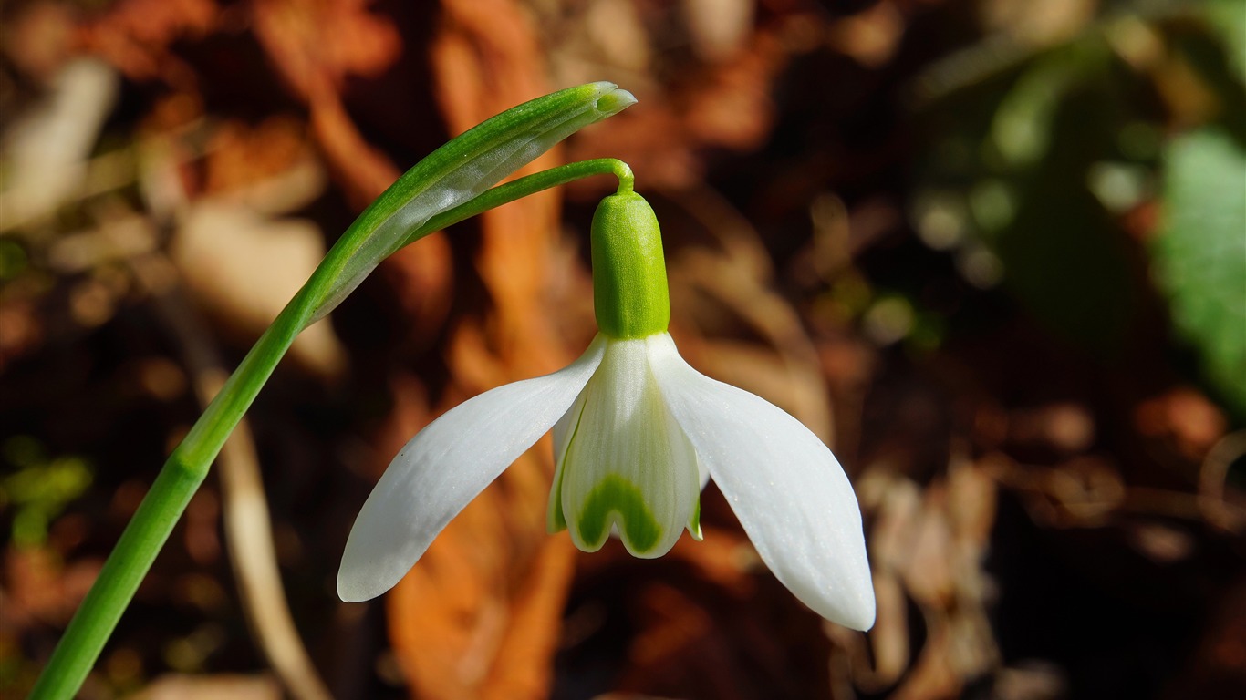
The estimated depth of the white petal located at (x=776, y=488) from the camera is 4.0 inches.
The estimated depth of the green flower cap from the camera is 4.3 inches.
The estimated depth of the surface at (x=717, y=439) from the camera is 4.1 inches.
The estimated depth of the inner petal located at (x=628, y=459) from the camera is 4.3 inches.
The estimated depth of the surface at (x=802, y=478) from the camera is 4.0 inches.
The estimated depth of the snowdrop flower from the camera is 4.3 inches.
